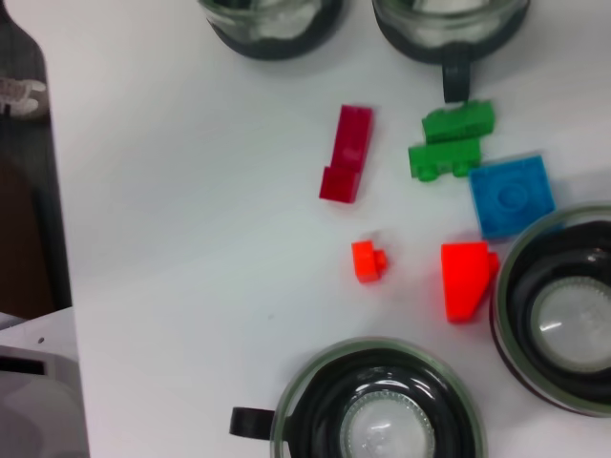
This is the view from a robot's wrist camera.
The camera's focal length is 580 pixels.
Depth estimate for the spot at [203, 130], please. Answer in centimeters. 32 cm.
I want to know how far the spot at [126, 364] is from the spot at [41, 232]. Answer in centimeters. 115 cm.
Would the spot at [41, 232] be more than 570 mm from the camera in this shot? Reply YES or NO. YES.
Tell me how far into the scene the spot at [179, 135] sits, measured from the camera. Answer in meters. 0.33 m.
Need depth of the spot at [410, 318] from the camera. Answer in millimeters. 269 mm.
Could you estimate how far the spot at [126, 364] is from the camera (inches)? 11 in.
